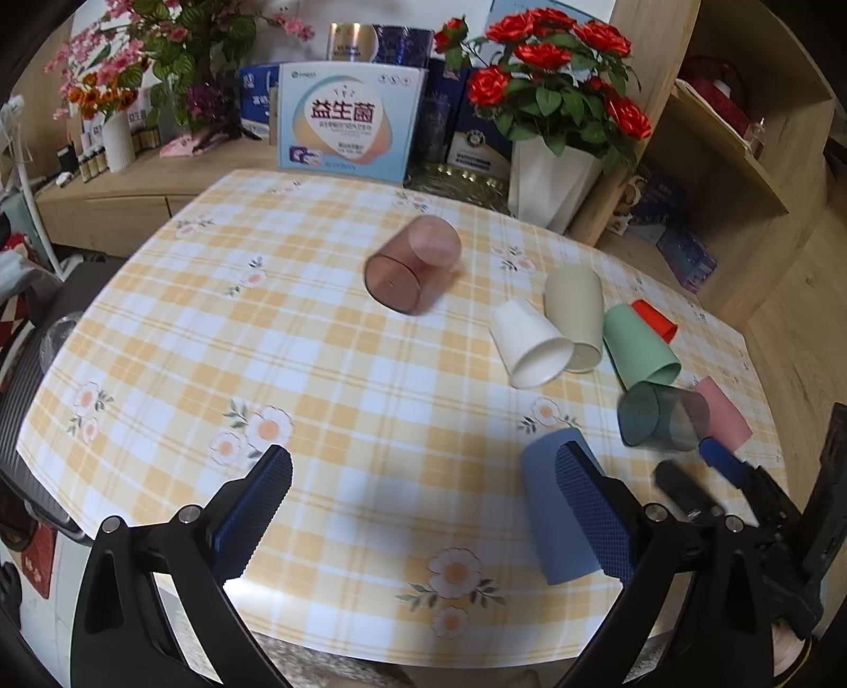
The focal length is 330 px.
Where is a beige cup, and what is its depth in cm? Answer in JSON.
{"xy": [571, 290], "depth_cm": 31.9}
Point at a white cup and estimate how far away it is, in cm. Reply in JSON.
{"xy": [519, 337], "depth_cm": 27.3}
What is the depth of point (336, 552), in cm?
18.5
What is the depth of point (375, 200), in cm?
46.8
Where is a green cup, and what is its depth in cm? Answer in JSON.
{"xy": [642, 356], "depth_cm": 28.9}
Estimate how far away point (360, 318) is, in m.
0.31
